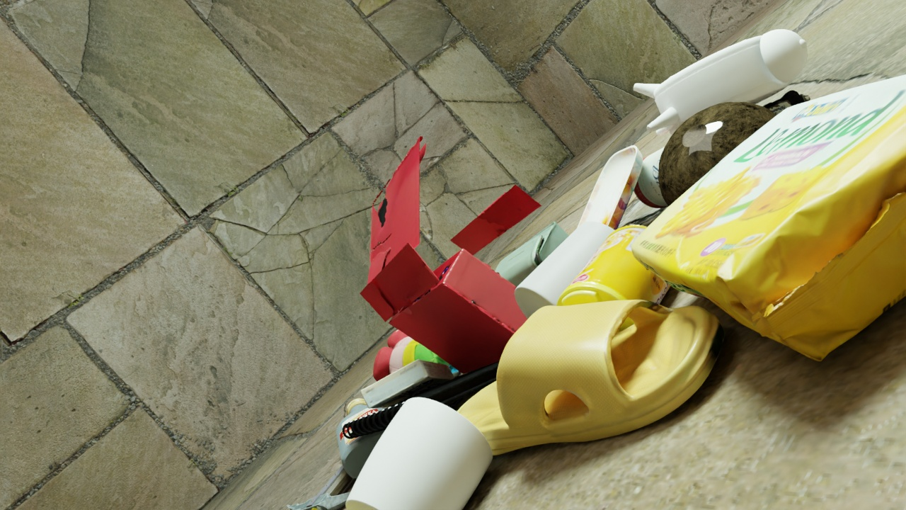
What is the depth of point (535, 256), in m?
0.985
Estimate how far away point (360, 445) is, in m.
0.814
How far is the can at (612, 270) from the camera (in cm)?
52.6
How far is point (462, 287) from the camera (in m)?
0.730
